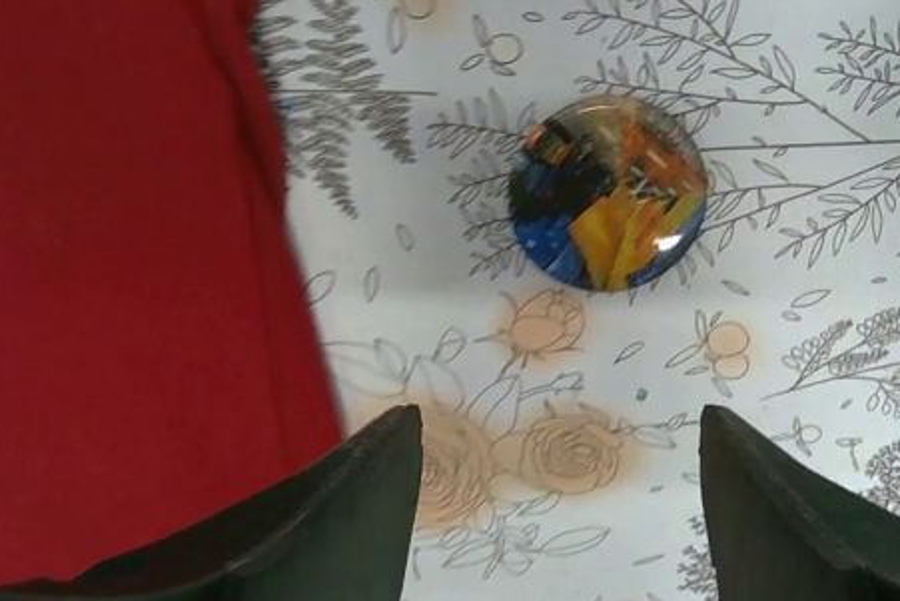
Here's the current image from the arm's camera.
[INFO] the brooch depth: 0.169 m
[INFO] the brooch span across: 0.044 m
